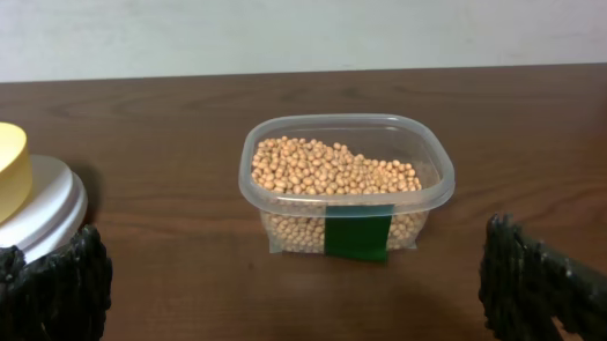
**Question:** Looking at the image, is the white scale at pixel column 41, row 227 situated on the gripper's left or right?
**Answer:** left

**Question:** Distance from the jaw tips to the white scale along the approach axis?
**Answer:** about 0.154 m

